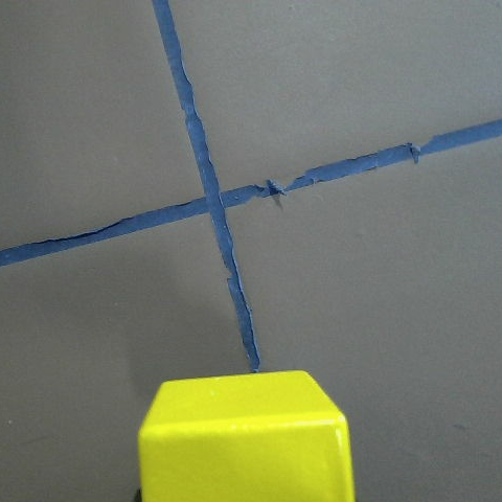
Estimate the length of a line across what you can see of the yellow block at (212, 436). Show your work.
Actual size ≈ 5.2 cm
Endpoints: (139, 436), (348, 436)
Size in pixels = 348 - 139 = 209 px
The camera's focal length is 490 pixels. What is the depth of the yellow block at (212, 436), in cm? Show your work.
Depth = focal length × actual size / size in pixels = 490 × 5.2 / 209 = 12.2 cm
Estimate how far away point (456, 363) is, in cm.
28.8
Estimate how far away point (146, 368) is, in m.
0.299
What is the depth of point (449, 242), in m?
0.294
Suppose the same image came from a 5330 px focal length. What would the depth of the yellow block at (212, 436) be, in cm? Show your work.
Depth = focal length × actual size / size in pixels = 5330 × 5.2 / 209 = 132.6 cm
